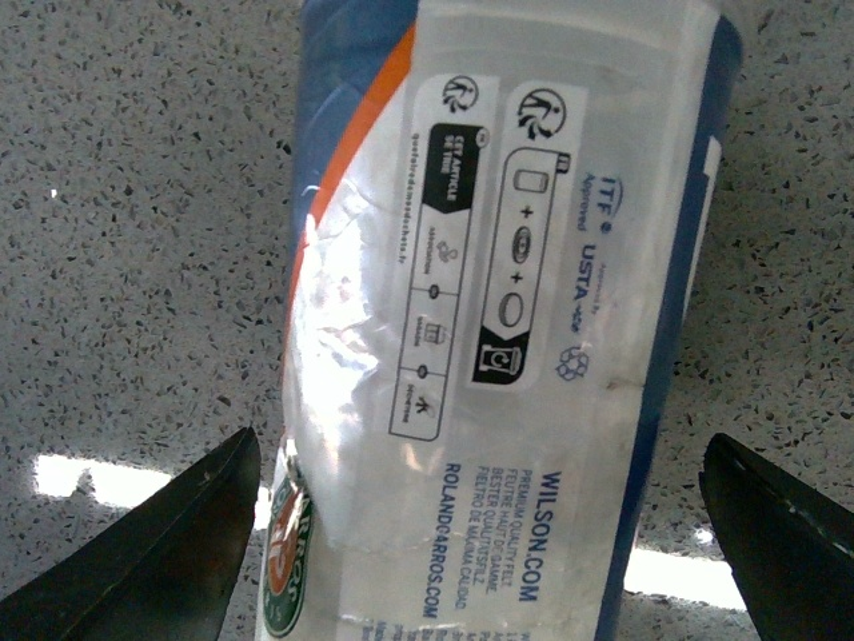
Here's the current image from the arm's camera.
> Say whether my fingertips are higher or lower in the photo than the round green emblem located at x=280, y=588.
Higher
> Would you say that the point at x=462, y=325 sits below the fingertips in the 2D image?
No
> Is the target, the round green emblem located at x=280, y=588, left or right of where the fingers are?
Left
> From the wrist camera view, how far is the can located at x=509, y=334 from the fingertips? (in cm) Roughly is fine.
Roughly 4 centimeters
